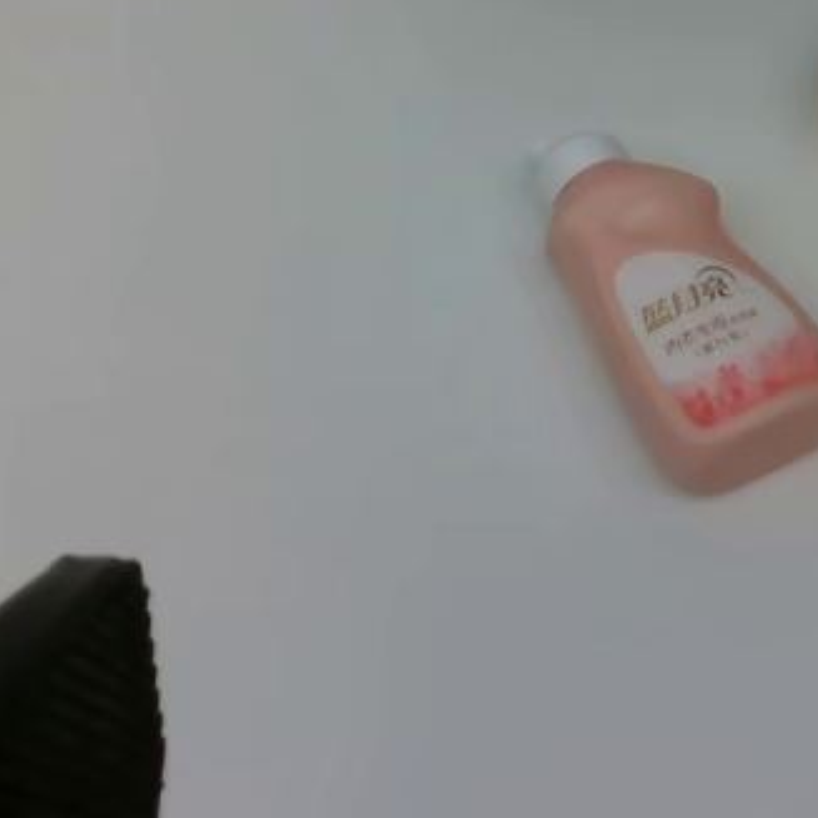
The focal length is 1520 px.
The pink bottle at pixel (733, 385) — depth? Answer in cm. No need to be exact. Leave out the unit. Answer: 40
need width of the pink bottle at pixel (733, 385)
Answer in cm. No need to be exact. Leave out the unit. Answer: 5
